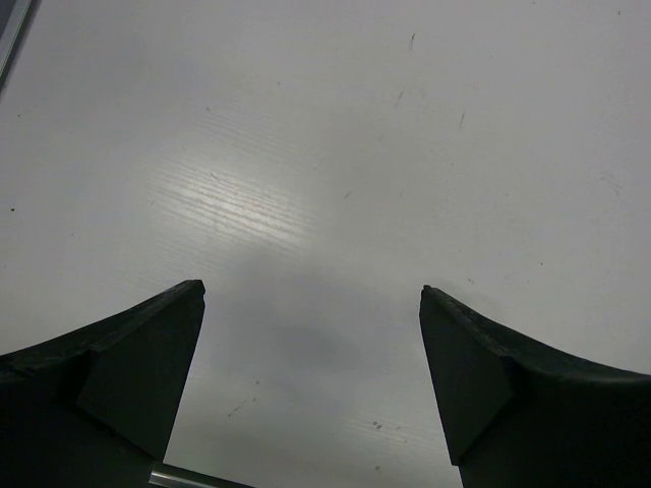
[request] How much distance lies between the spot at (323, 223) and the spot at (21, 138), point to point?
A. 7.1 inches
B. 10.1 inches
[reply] B.
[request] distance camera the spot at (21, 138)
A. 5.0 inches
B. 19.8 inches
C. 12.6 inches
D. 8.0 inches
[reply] C.
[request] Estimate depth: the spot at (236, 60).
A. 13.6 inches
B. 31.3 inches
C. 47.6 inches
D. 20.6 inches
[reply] A.
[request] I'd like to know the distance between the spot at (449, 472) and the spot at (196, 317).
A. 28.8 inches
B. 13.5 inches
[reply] B.
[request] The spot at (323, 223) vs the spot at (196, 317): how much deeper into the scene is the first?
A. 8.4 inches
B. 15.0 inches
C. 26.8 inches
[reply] A.
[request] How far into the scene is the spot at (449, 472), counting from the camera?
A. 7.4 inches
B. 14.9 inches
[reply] B.
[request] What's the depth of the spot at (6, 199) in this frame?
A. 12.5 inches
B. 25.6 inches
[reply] A.
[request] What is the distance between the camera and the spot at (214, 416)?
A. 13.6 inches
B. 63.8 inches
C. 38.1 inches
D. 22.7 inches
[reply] A.
